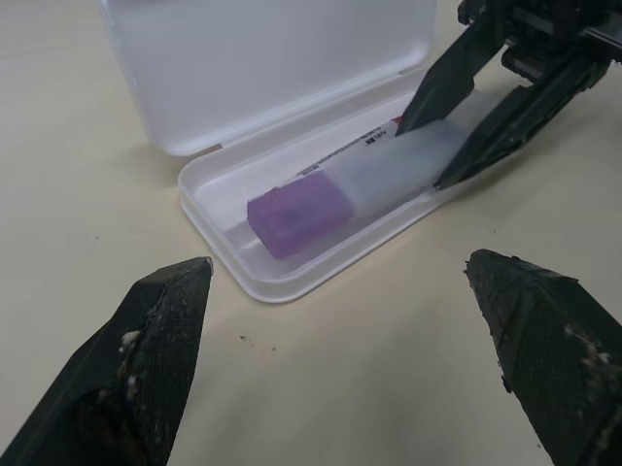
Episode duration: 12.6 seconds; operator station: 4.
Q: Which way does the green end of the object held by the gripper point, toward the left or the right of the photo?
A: The end isn't green; it is purple, and it points toward the left.
Q: What distance is the spot seen at column 335, row 194 from the camera at (millimeters)? Digits only.
A: 177
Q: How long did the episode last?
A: The episode lasted 12.6 seconds.
Q: Depth of the surface at column 290, row 149 from the viewer (millimeters)? Digits only.
A: 224
Q: For this image, determine the depth of the surface at column 451, row 107. Answer in millimeters. Digits only.
A: 204
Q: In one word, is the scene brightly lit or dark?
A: Bright
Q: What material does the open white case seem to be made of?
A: The open white case seems to be made of plastic.
